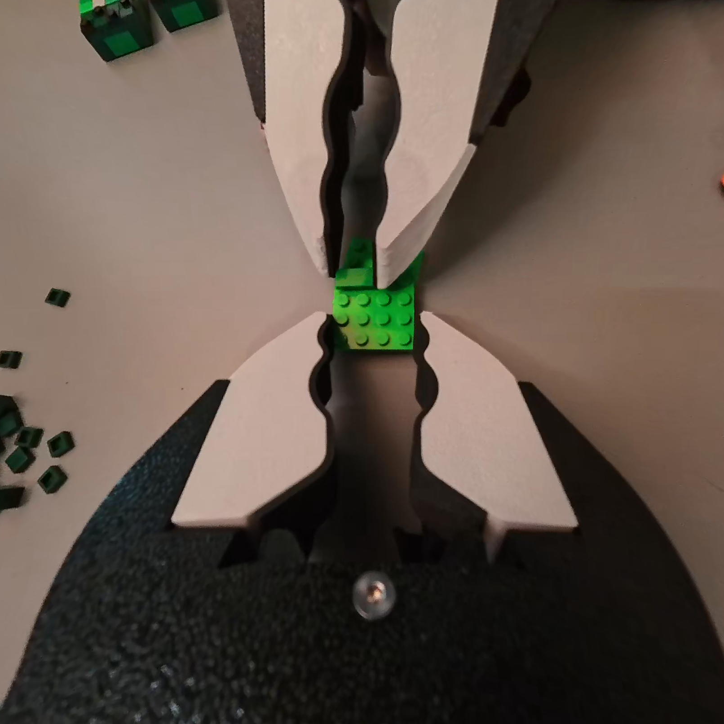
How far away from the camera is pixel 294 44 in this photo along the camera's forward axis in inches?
4.10

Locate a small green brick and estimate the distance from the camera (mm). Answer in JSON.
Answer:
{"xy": [356, 273], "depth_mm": 142}

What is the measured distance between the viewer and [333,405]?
14.4 centimetres

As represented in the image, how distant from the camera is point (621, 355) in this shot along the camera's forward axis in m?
0.131

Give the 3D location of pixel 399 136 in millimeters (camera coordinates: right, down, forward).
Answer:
(12, -69, 106)

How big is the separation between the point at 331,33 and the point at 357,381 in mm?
113

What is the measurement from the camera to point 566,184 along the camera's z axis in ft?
0.492

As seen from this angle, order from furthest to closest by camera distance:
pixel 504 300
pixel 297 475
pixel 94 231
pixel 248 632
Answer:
pixel 94 231 → pixel 504 300 → pixel 297 475 → pixel 248 632

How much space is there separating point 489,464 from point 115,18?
29.8 cm

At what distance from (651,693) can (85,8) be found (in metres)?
0.350

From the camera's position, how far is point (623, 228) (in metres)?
0.141

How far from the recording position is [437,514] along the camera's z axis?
0.242 ft

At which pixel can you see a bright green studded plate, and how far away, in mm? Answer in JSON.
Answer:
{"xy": [375, 325], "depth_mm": 140}

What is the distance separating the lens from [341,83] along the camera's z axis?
0.354 ft

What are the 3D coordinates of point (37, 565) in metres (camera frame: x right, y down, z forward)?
(-0.124, 0.077, 0.147)

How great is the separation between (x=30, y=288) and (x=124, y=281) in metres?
0.051

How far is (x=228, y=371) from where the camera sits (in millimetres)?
154

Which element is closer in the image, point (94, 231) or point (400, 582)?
point (400, 582)

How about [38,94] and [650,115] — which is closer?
[650,115]
